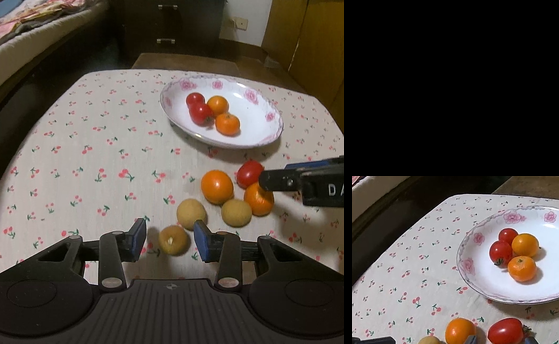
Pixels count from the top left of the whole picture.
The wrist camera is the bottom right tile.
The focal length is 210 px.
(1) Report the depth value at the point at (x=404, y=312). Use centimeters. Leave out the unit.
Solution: 28.6
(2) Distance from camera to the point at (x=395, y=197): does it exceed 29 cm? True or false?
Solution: True
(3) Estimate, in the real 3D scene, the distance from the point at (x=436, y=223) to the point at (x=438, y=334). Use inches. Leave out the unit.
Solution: 10.2
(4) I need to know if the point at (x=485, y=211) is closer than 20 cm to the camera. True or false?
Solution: False
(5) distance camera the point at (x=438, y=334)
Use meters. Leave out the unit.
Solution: 0.239
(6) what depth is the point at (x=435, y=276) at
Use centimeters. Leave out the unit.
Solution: 31.4
